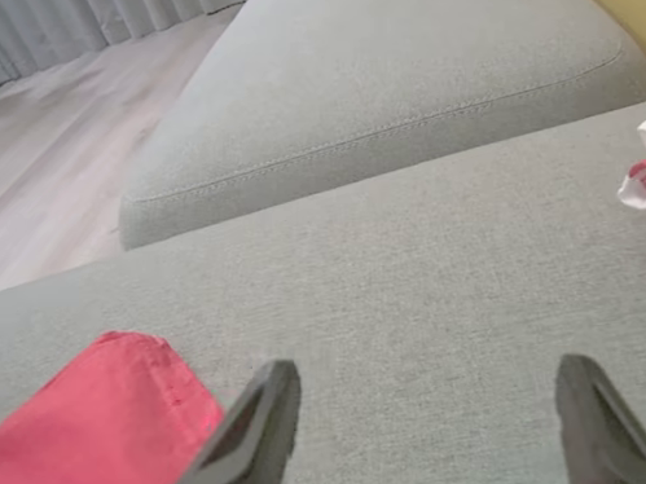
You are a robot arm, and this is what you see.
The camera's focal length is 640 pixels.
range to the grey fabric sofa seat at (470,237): 0.306 metres
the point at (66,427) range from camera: 0.261 metres
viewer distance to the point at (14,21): 3.976 metres
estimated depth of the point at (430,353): 0.244 metres
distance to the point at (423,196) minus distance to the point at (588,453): 0.293 metres
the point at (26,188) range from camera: 2.119 metres
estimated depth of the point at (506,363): 0.226 metres
